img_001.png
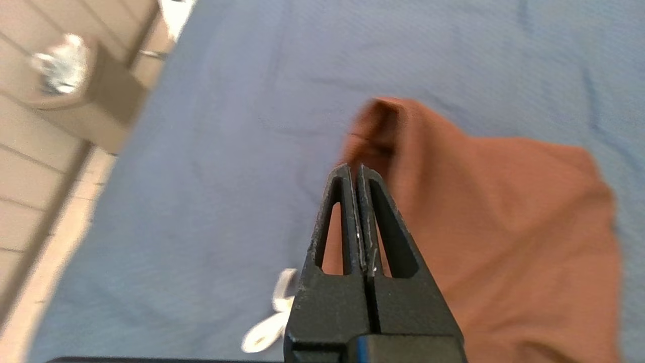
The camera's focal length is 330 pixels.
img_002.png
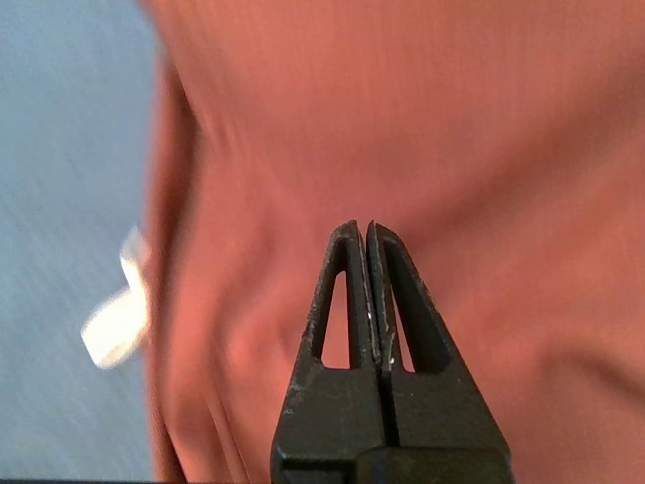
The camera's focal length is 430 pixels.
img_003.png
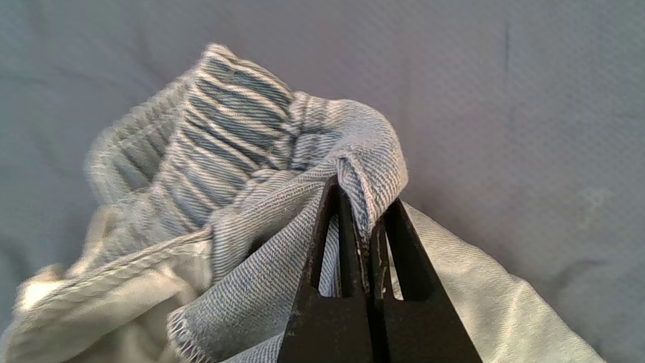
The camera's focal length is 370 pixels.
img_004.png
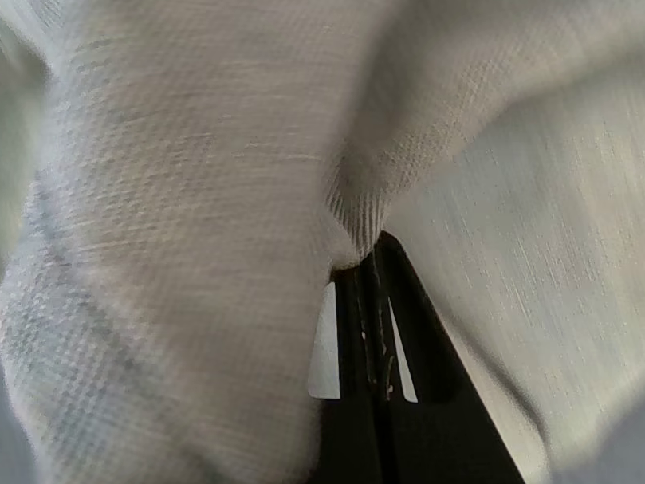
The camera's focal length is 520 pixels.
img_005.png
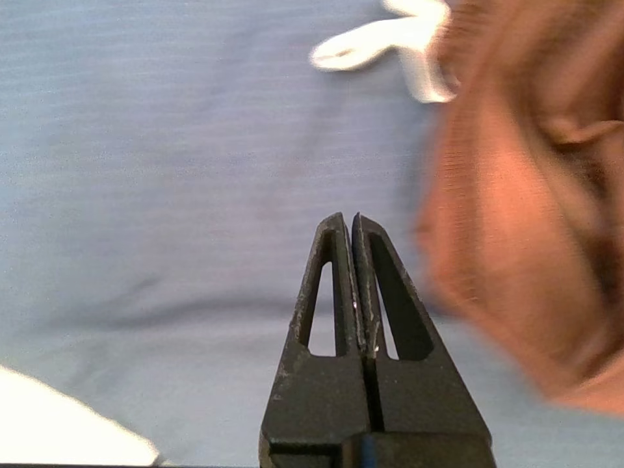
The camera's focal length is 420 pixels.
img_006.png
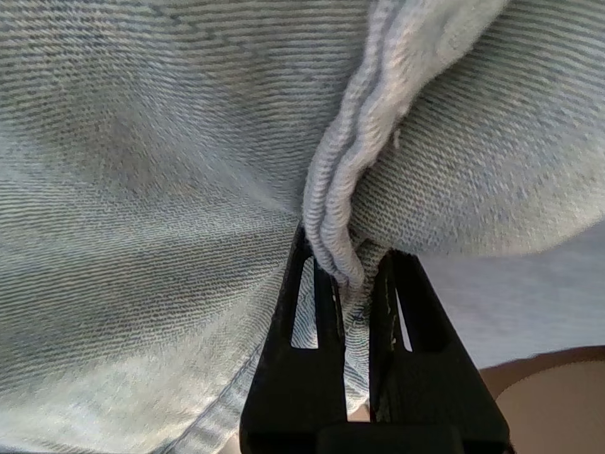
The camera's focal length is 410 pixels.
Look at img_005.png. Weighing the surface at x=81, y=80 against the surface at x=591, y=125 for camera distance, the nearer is the surface at x=591, y=125.
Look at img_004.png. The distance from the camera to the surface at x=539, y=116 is one hundred eighty-three millimetres.
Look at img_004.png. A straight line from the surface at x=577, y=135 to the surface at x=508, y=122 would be twenty-five millimetres long.
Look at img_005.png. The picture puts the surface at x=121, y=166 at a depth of one hundred ninety-three millimetres.
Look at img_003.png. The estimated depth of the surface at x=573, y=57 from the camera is two hundred fifty-nine millimetres.
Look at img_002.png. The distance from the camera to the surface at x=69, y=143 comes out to one hundred ninety-nine millimetres.
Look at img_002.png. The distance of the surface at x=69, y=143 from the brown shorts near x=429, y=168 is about one hundred sixty-three millimetres.
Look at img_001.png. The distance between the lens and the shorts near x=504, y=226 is two hundred twenty-six millimetres.
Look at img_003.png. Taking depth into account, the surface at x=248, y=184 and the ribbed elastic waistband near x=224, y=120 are thirty-six millimetres apart.
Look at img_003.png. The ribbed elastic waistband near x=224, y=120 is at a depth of one hundred ninety-six millimetres.
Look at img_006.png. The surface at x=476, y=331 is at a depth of one hundred sixty-eight millimetres.
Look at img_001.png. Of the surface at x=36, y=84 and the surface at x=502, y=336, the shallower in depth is the surface at x=502, y=336.
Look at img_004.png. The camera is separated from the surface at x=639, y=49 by one hundred seventy-two millimetres.
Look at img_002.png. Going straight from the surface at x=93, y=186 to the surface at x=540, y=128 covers one hundred ninety-one millimetres.
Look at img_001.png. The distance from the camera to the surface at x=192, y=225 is two hundred eighty-eight millimetres.
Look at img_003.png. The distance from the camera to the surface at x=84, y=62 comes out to two hundred fifty-three millimetres.
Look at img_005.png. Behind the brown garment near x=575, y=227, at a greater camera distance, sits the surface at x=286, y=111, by thirty-eight millimetres.
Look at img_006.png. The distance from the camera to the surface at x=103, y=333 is one hundred thirty-five millimetres.
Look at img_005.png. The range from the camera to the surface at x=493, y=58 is one hundred forty-three millimetres.
